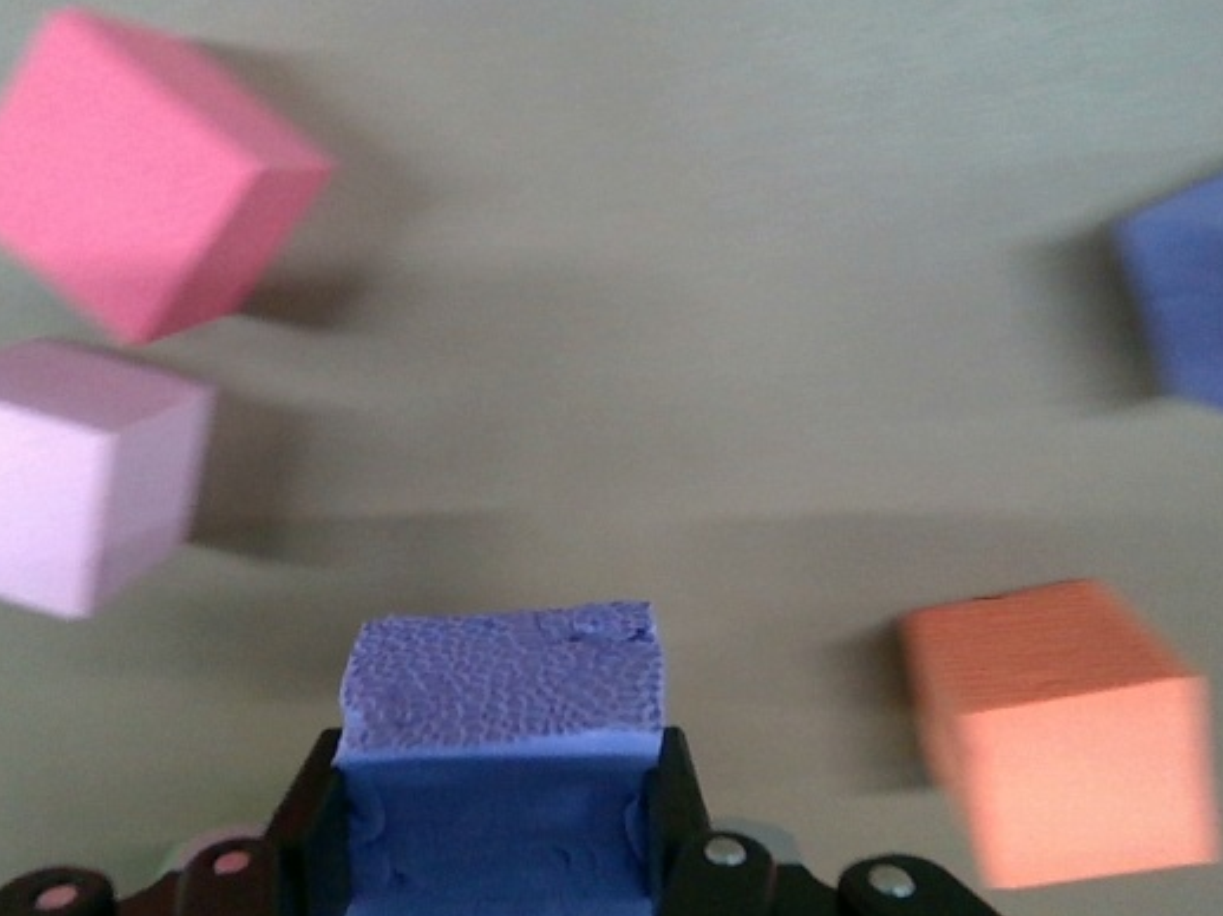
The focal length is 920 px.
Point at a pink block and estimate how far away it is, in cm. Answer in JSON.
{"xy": [123, 168], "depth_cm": 21.7}
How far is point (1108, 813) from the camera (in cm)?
25.3
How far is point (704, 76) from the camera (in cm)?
26.1
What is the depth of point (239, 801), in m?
0.343
